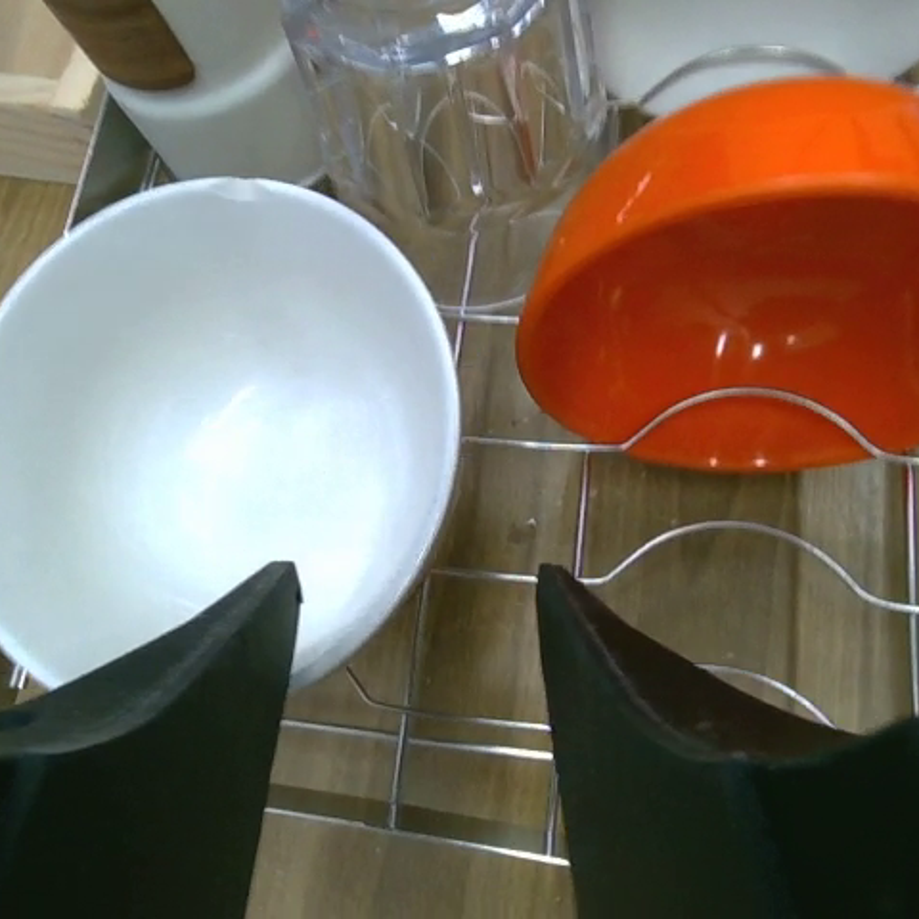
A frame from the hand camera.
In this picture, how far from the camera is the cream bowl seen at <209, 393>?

around 196 millimeters

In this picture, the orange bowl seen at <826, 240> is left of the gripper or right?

right

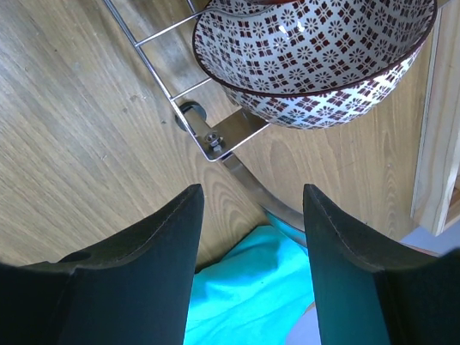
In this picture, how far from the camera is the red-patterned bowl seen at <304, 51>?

around 201 millimeters

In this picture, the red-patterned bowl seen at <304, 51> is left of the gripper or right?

right

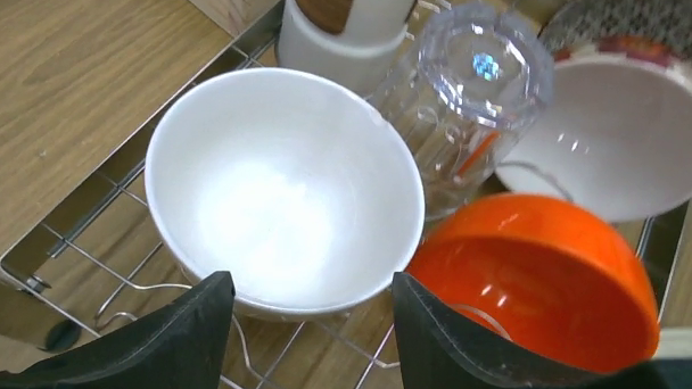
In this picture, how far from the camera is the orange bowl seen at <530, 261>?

around 225 millimeters

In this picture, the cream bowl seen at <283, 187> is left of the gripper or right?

left

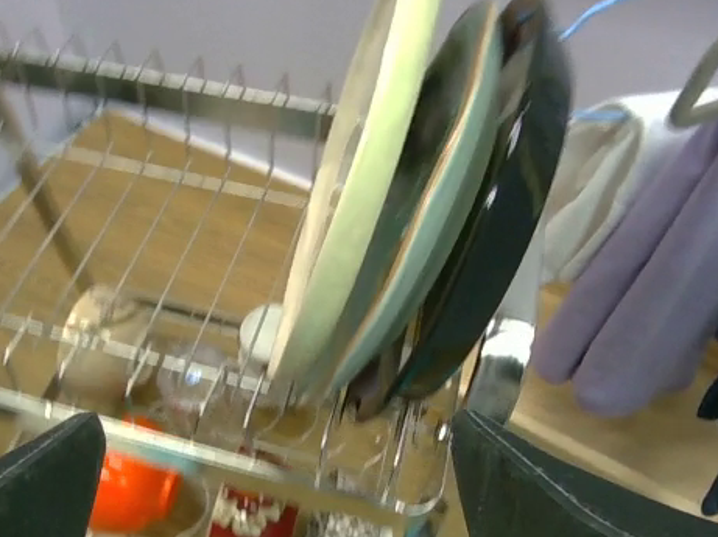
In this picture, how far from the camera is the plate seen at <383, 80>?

around 192 millimeters

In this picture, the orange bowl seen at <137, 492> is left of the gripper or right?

left

